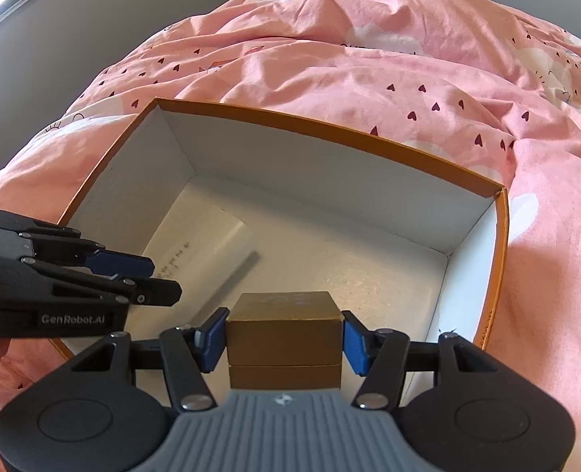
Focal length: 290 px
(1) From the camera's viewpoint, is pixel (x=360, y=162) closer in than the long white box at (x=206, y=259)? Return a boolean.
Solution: True
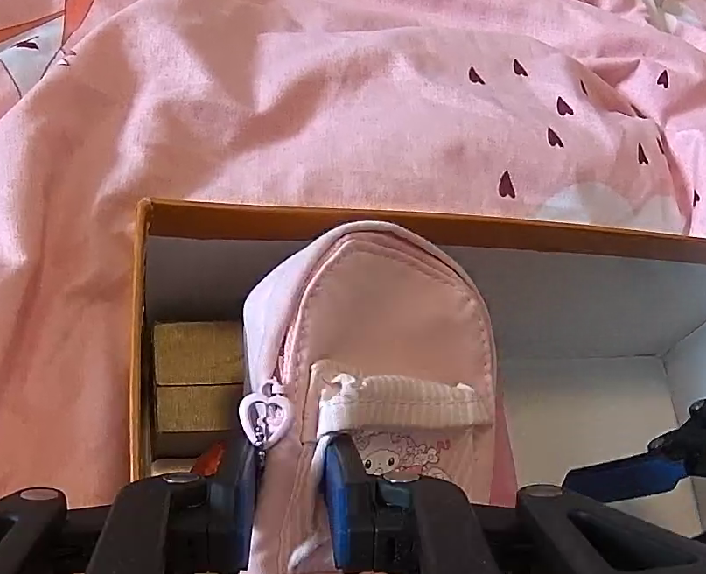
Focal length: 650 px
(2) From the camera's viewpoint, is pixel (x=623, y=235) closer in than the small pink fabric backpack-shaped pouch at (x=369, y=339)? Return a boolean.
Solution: False
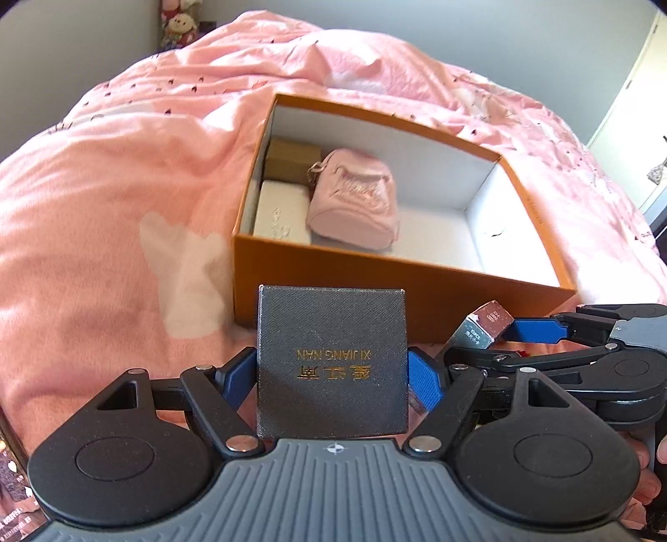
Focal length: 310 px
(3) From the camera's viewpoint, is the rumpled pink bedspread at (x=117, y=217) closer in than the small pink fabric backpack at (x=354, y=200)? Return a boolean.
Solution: True
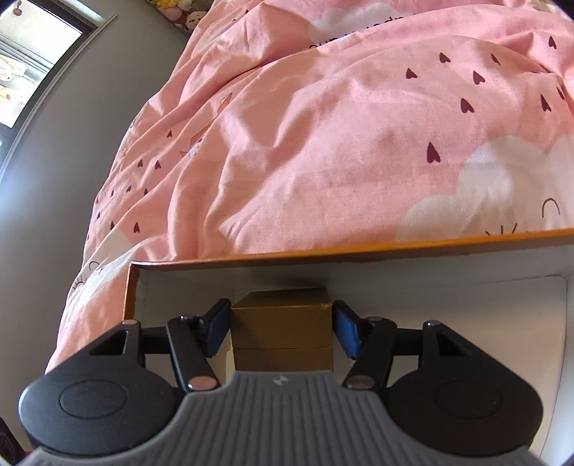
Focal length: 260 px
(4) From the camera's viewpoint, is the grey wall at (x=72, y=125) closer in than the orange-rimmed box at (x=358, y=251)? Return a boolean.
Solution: False
